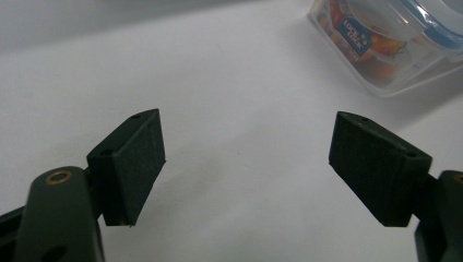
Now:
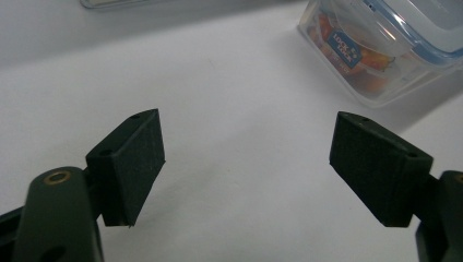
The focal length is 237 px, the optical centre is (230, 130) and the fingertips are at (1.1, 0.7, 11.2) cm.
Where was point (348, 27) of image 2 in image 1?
[359, 12]
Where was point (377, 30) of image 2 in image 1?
[388, 13]
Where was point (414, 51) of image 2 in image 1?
[426, 34]
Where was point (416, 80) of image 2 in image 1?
[428, 66]
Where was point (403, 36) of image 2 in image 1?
[415, 18]
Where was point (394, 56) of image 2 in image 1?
[405, 40]
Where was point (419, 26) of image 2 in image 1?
[432, 9]
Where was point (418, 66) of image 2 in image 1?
[431, 50]
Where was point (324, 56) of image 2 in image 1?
[334, 43]
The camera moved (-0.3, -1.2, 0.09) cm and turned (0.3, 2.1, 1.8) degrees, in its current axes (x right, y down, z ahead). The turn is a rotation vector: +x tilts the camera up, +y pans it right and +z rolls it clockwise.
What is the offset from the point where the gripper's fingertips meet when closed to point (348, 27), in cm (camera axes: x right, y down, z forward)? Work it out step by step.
Match in image 1: (359, 12)
Lens distortion: small
Corrected for the turn = (359, 12) rotated by (-0.3, -2.1, -1.8) degrees = (344, 12)
Disparity in y = 12 − 27 = -15 px
Pixels from centre = 12 − 130 = -118 px
Depth = (focal length × move down − pixels from centre × move ahead) / disparity = (237 × (-1.2) − (-118) × 0.09) / (-15) = (-284.4 − (-10.62)) / (-15) = -273.78 / (-15) = 18.3 cm
Right of the camera ≈ 9.3 cm
Down from the camera ≈ -8.0 cm
Offset = (right, down, depth) − fingertips = (9.3, -8.0, 18.3) − (1.1, 0.7, 11.2) = (8.2, -8.7, 7.1) cm
Between the fingers? no
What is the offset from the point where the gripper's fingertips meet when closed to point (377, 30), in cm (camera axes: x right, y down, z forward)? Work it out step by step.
Match in image 1: (388, 13)
Lens distortion: small
Corrected for the turn = (388, 13) rotated by (-0.3, -2.1, -1.8) degrees = (372, 13)
Disparity in y = 13 − 30 = -17 px
Pixels from centre = 13 − 130 = -117 px
Depth = (focal length × move down − pixels from centre × move ahead) / disparity = (237 × (-1.2) − (-117) × 0.09) / (-17) = (-284.4 − (-10.53)) / (-17) = -273.87 / (-17) = 16.1 cm
Right of the camera ≈ 10.1 cm
Down from the camera ≈ -6.9 cm
Offset = (right, down, depth) − fingertips = (10.1, -6.9, 16.1) − (1.1, 0.7, 11.2) = (9.0, -7.6, 4.9) cm
Between the fingers? no
